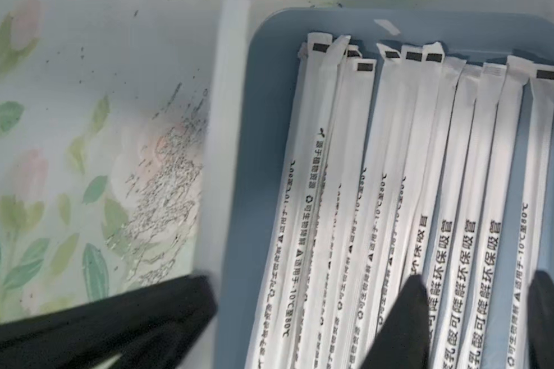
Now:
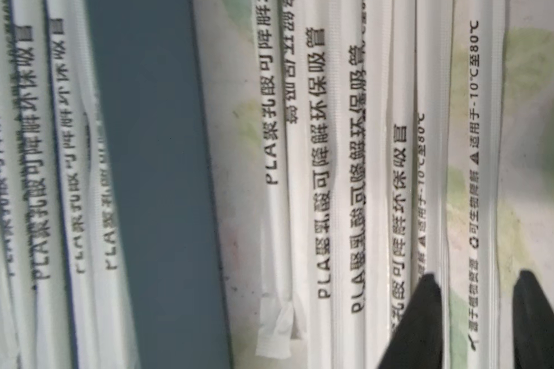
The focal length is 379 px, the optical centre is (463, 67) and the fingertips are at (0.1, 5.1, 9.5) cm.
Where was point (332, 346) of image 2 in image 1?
out of view
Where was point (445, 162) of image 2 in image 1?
out of view
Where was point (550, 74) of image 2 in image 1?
out of view
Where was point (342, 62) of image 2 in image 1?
out of view
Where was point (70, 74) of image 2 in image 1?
[496, 261]
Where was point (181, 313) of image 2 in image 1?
out of view
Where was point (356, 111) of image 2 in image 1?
out of view
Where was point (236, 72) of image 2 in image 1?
out of view
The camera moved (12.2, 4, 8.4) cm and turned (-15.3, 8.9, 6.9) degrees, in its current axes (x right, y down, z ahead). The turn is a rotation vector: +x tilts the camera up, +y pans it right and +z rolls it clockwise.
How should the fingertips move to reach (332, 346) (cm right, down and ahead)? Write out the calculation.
Same point in image 1: out of view, so can't triangulate
Estimated depth ≈ 14.1 cm
Right of the camera ≈ -4.9 cm
Down from the camera ≈ 9.7 cm
From the fingertips = (right, down, depth) - fingertips = (-4.9, 9.7, 14.1) - (0.1, 5.1, 9.5) = (-5.0, 4.6, 4.6) cm
Between the fingers? no
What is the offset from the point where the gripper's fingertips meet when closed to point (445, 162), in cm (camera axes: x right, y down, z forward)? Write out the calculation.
Same point in image 1: out of view, so can't triangulate
Estimated depth ≈ 13.6 cm
Right of the camera ≈ -0.6 cm
Down from the camera ≈ 3.2 cm
From the fingertips = (right, down, depth) - fingertips = (-0.6, 3.2, 13.6) - (0.1, 5.1, 9.5) = (-0.7, -1.9, 4.1) cm
Between the fingers? no
